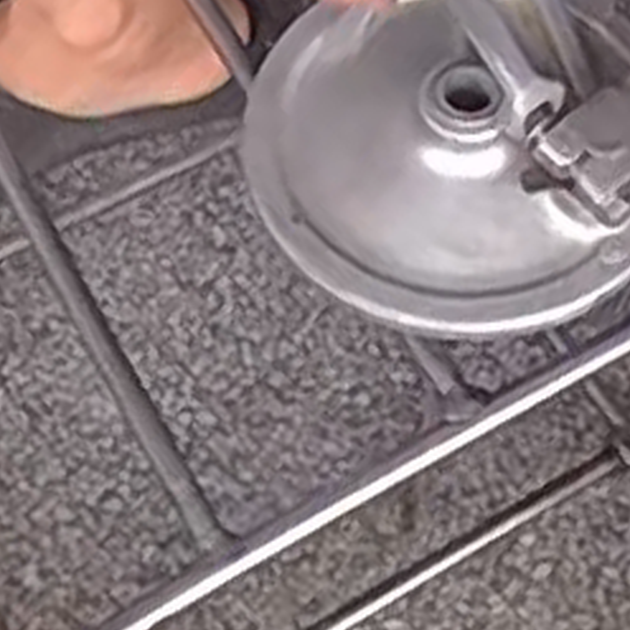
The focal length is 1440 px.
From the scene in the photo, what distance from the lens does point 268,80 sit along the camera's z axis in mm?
446

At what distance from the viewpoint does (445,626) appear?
0.600 meters

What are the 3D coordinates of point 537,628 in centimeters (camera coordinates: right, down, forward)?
(9.4, 13.3, 60.0)

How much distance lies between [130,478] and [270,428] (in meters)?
0.066

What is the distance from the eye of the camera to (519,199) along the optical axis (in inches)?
16.57

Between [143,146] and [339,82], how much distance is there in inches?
11.13

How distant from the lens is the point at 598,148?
1.316 feet

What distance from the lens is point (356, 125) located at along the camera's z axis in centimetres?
44.5

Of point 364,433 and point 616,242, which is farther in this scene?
point 364,433

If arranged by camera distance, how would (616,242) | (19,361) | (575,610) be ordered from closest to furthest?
(616,242), (575,610), (19,361)

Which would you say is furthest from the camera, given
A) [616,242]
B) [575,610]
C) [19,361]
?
[19,361]

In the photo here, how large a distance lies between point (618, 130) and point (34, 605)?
340mm

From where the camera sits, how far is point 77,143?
707 mm

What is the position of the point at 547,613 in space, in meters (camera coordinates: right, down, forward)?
(0.099, 0.127, 0.603)

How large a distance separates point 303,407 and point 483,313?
24.7 cm

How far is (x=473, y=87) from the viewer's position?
1.390 ft

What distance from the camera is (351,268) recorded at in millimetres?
416

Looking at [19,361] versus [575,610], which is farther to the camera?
[19,361]

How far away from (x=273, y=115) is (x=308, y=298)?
0.783ft

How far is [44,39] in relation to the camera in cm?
62.4

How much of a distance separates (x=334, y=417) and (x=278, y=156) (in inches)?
9.17

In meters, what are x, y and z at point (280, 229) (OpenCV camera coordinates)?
(-0.010, -0.025, 0.424)
